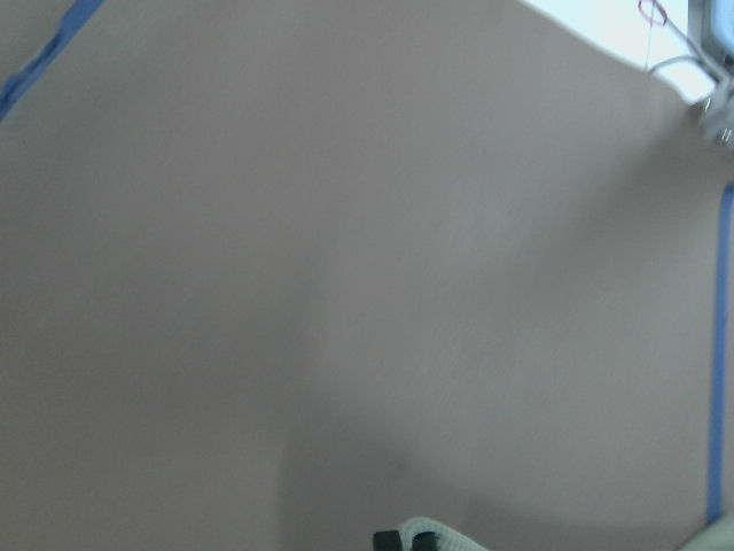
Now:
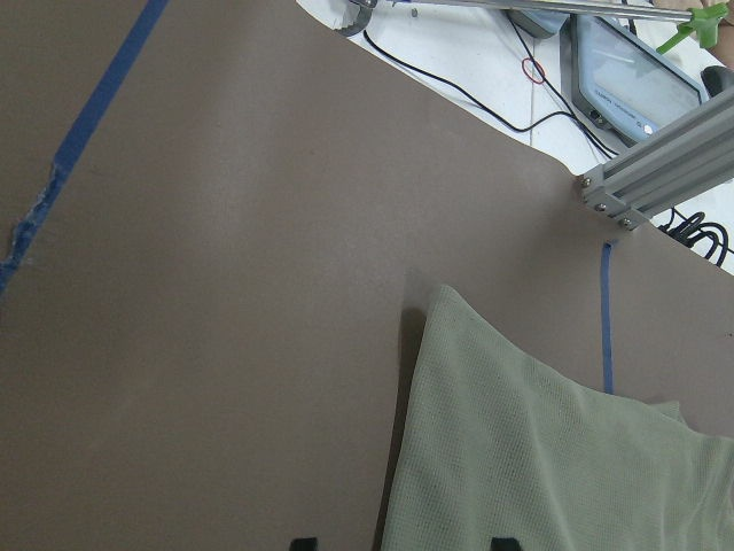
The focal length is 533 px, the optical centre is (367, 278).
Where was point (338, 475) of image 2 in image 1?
out of view
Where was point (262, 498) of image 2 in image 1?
out of view
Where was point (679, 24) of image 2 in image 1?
out of view
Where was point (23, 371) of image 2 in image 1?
out of view
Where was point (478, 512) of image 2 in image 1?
out of view
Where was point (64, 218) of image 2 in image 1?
out of view
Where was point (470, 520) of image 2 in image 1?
out of view
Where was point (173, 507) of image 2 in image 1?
out of view
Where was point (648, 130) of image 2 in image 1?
out of view
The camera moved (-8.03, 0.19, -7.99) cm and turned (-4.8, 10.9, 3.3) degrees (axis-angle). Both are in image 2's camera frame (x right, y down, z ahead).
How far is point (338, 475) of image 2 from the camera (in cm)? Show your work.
Match in image 1: out of view, so can't triangulate
Depth by eye ≈ 28.2 cm
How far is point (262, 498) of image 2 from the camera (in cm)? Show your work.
Match in image 1: out of view, so can't triangulate
Depth by eye ≈ 25.9 cm
